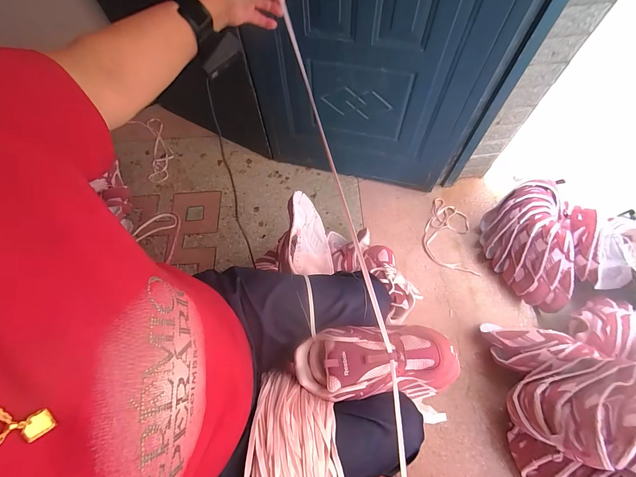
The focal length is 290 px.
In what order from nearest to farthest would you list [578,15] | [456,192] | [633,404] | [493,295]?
[633,404], [578,15], [493,295], [456,192]

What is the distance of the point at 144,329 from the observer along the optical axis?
21.4 centimetres

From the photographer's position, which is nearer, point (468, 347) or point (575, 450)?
point (575, 450)

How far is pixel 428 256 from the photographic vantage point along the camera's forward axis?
3.365ft

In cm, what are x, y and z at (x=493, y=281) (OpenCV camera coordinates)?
(59.7, 14.7, 99.9)

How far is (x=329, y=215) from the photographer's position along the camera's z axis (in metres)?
1.11

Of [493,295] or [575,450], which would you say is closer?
[575,450]

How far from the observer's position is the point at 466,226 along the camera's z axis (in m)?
1.08

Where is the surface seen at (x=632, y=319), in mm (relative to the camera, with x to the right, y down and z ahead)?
(894, 230, 836)

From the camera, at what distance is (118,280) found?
215 millimetres

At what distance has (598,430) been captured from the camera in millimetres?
583

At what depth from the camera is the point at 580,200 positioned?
1.23m

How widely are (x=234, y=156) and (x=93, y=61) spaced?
0.93 metres

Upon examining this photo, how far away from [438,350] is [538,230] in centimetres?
68.8

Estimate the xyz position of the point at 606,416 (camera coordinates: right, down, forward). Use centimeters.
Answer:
(59.3, 36.7, 60.5)

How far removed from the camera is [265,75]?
2.799ft

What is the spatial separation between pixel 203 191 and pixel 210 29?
833 mm

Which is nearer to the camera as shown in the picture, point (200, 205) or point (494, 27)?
point (494, 27)

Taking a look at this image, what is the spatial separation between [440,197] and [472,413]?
0.73 m

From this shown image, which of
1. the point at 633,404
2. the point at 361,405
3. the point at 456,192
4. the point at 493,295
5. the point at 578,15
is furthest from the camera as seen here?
the point at 456,192

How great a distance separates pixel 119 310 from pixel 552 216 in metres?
1.14

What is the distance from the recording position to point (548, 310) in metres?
0.94

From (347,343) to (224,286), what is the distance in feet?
0.79
